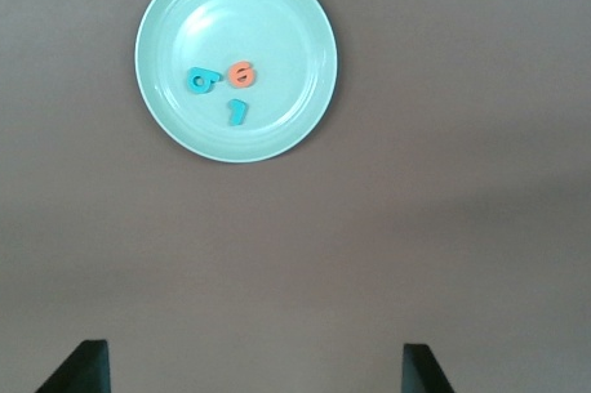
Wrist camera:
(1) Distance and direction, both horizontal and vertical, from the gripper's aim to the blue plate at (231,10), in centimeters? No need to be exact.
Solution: 5 cm left / 18 cm up
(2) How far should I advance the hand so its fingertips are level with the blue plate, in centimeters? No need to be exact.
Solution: ~36 cm
